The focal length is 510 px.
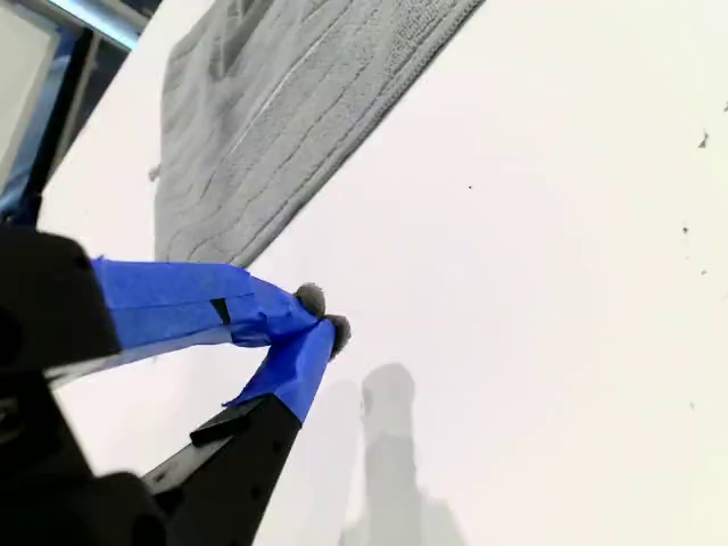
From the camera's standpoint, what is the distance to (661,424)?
0.329 feet

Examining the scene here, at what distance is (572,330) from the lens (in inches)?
4.67

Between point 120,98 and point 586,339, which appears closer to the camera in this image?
point 586,339

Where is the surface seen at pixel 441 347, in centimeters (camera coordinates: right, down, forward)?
(2.1, 2.1, 14.5)

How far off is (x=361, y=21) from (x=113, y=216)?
0.323m

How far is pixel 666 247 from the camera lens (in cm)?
10.9

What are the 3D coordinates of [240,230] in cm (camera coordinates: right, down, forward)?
(-6.5, -2.1, 26.0)

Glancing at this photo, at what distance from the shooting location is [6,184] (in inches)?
41.05

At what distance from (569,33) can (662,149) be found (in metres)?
0.050

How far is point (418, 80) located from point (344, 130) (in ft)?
0.131

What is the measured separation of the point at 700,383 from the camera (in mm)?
97

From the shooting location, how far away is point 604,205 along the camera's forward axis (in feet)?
0.399

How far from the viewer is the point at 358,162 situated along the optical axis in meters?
0.202

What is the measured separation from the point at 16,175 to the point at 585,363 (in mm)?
1210

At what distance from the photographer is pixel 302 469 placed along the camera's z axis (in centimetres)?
17.5

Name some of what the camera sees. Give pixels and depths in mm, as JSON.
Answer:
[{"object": "grey white-striped towel", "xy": [274, 114], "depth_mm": 272}]

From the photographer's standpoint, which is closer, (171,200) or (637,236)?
(637,236)

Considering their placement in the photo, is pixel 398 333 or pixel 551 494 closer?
pixel 551 494
